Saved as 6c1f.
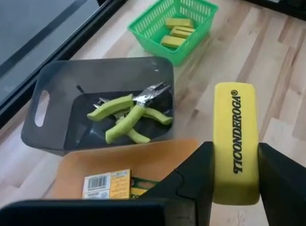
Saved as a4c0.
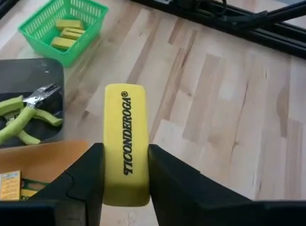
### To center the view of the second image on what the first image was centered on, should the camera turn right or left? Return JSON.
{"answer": "left"}

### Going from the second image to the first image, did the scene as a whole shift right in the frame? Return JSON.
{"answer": "yes"}

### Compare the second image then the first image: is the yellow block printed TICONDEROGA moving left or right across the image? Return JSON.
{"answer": "right"}

